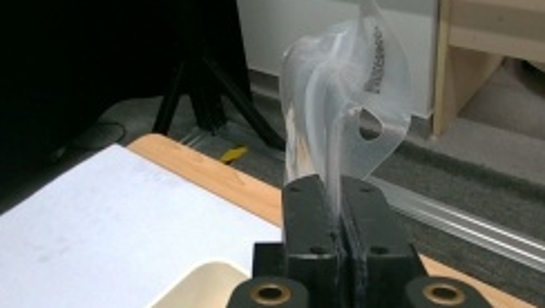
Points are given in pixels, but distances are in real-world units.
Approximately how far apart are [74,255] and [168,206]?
11.6cm

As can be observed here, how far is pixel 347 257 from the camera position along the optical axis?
0.276 feet

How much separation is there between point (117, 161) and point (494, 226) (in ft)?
3.280

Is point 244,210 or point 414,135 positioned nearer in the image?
point 244,210

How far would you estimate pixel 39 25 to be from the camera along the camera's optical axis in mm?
1443

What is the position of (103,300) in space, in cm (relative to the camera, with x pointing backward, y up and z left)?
(-47.9, -14.6, 16.8)

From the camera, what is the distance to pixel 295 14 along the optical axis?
5.370ft

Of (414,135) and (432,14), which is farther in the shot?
(414,135)

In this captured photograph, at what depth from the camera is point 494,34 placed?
1.282m

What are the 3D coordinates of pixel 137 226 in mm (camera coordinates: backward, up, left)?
(-557, -84, 155)

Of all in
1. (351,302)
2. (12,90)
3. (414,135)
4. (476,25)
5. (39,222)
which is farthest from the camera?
(414,135)

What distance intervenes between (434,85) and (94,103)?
3.658 ft

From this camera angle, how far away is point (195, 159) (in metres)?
0.663

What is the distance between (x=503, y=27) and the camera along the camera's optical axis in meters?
1.260

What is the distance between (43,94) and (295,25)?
0.838 metres

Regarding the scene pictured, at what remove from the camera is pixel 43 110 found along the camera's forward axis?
1557 millimetres

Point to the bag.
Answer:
[347,85]

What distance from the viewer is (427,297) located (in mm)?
68
